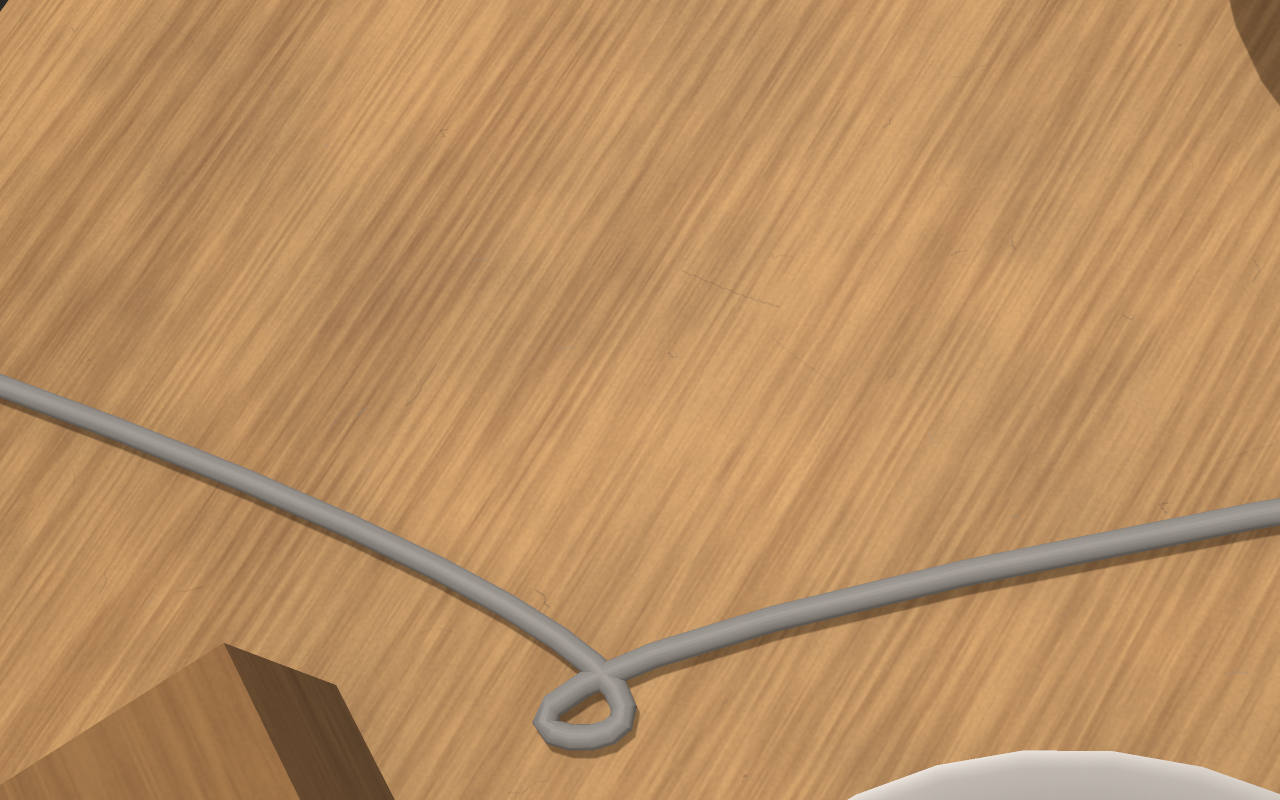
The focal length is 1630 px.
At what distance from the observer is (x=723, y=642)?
302mm

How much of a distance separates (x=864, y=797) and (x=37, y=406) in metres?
0.19

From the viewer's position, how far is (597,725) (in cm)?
30.1

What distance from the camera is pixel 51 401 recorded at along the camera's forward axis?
1.129 feet

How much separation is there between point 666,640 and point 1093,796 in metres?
0.08

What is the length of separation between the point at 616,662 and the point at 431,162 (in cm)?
11.7

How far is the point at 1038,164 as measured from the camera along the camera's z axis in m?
0.32

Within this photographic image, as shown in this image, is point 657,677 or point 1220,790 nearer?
point 1220,790

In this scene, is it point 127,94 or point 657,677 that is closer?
point 657,677

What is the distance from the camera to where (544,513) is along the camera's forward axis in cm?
32.0

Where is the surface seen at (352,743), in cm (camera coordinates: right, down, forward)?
(-5.4, 6.4, 30.5)

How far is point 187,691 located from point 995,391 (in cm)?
15.6

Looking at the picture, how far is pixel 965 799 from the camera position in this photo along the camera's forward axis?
0.899ft

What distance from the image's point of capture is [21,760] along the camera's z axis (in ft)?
1.07

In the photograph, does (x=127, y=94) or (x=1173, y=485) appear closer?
(x=1173, y=485)

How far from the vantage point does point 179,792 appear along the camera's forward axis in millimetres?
264

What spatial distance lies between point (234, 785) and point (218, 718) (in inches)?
0.45

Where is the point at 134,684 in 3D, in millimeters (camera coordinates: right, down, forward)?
(-101, 57, 326)

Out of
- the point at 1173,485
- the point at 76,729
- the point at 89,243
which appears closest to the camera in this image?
the point at 1173,485

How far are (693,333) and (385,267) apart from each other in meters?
0.07

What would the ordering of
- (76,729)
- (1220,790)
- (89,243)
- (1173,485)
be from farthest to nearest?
(89,243) > (76,729) > (1173,485) > (1220,790)

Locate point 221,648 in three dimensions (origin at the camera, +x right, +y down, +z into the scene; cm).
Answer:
(-6.9, 4.1, 27.0)

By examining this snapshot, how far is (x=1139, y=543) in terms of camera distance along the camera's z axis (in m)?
0.29
